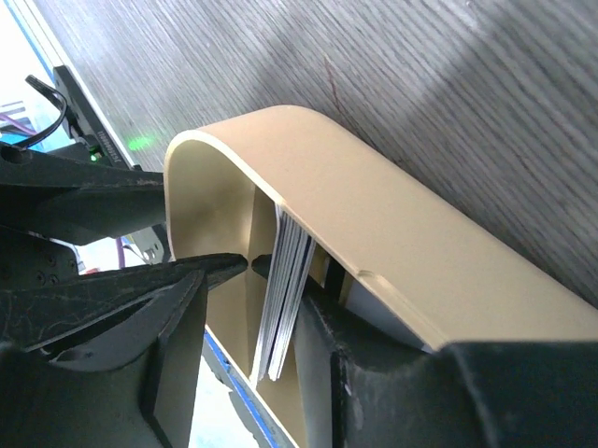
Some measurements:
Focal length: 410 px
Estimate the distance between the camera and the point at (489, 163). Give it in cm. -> Approximately 10 centimetres
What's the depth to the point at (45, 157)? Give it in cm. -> Approximately 13 centimetres
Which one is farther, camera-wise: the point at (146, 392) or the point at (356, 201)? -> The point at (356, 201)
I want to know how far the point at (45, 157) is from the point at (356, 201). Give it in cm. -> Approximately 11 centimetres
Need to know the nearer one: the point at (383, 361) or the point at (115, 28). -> The point at (383, 361)
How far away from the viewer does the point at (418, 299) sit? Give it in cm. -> Approximately 8 centimetres
